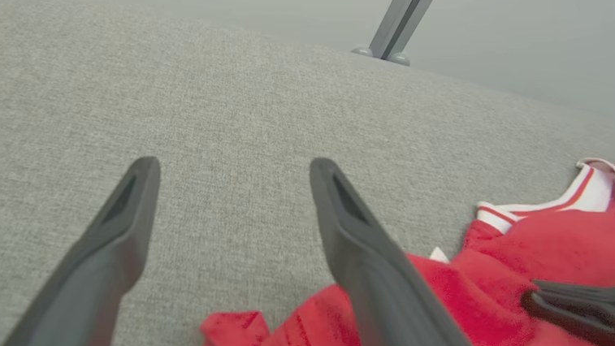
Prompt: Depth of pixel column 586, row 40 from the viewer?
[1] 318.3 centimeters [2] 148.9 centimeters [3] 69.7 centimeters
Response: 3

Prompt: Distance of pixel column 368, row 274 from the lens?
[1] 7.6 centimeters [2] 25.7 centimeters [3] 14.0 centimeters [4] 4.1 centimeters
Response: 1

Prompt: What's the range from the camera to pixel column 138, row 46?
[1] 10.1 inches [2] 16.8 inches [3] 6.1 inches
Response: 1

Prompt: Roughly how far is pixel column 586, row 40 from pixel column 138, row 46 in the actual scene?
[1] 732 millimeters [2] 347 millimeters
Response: 1

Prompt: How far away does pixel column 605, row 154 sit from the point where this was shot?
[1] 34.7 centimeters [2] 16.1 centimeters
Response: 1

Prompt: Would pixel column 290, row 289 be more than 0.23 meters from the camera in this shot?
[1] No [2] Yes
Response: 1

